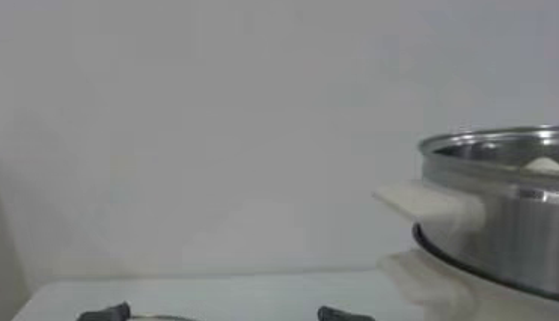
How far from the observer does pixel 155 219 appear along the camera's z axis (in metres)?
0.698

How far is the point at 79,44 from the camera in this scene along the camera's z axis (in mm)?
654

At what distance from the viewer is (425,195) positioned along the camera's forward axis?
1.166 ft

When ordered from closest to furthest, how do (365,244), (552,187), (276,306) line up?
1. (552,187)
2. (276,306)
3. (365,244)

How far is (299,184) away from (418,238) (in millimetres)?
324

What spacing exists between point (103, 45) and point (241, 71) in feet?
0.629

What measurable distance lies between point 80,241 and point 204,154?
0.736 ft

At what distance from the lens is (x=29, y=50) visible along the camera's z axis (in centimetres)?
64.8

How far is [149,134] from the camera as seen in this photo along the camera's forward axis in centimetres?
68.1

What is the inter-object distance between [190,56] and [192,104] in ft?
0.211

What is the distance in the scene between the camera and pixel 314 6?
2.237 ft

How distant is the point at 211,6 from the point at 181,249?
0.339m

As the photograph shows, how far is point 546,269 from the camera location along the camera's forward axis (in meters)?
0.299

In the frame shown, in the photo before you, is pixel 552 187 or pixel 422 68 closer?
pixel 552 187

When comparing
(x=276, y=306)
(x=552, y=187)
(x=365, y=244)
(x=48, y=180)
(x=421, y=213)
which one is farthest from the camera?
(x=365, y=244)

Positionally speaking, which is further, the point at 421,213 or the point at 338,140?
the point at 338,140

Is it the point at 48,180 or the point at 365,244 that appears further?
the point at 365,244

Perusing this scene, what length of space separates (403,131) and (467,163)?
0.384m

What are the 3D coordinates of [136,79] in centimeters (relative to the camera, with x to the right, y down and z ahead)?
(-19.7, -11.2, 66.9)

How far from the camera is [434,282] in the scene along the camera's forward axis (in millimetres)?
352

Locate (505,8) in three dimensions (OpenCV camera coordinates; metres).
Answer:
(0.292, -0.197, 0.709)

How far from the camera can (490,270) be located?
328mm

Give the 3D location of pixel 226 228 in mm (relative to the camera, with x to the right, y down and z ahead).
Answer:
(-77, 98, 710)
